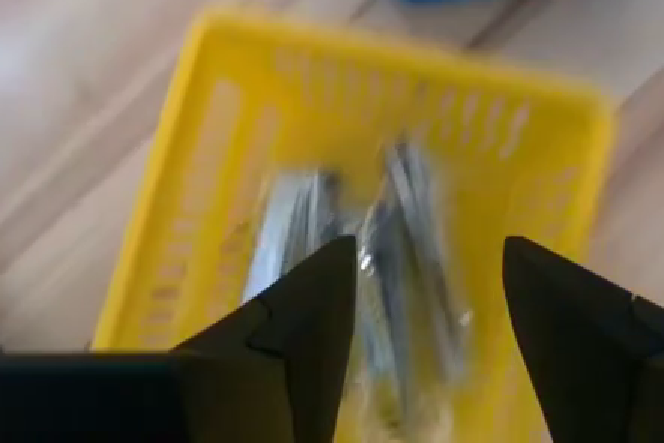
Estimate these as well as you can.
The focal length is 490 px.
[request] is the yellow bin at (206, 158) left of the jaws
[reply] yep
